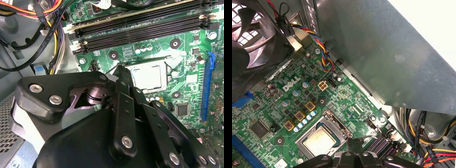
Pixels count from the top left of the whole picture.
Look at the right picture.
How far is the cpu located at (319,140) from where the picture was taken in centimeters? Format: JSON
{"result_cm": 18.1}

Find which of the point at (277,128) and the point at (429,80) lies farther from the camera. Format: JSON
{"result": "point at (277,128)"}

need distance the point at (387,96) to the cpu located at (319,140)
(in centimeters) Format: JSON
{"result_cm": 10.3}

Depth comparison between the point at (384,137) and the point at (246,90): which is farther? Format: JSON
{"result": "point at (384,137)"}

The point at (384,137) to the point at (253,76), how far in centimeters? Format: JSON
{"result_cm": 17.2}

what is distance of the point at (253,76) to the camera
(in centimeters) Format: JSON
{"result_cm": 13.5}

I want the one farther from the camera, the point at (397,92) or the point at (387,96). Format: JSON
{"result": "point at (387,96)"}

